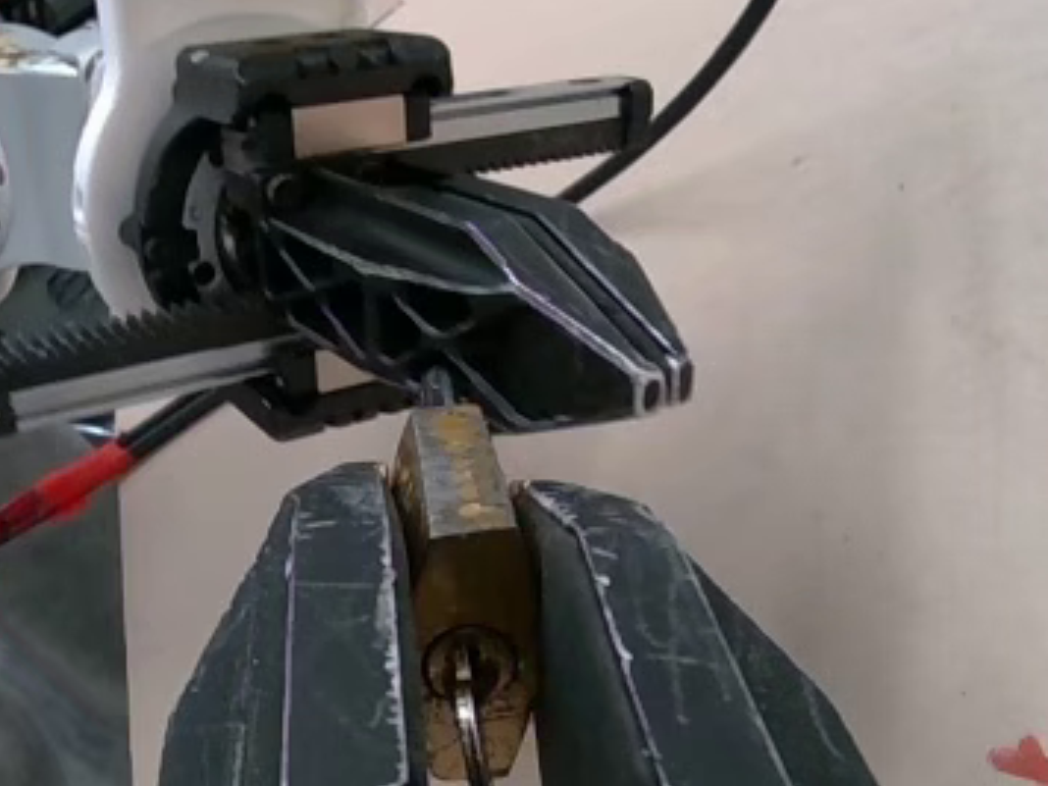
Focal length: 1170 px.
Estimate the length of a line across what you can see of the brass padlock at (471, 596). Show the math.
Physical size ≈ 3.2 cm
Edges: (447, 407), (494, 775)
Size in pixels = √((494 - 447)² + (775 - 407)²) = 371 px
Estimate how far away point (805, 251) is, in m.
0.276
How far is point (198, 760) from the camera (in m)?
0.065
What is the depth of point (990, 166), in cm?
26.3
